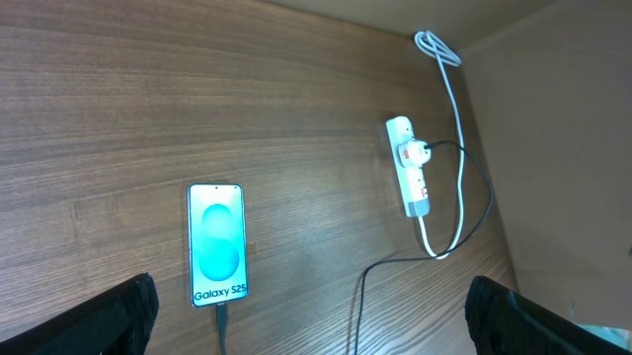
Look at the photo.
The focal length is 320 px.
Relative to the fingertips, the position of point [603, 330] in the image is lower.
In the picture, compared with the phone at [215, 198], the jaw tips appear lower.
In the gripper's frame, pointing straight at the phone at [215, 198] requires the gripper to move down.
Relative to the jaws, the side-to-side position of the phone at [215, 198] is 5.0 inches to the left.
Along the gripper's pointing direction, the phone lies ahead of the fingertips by 11.0 inches.
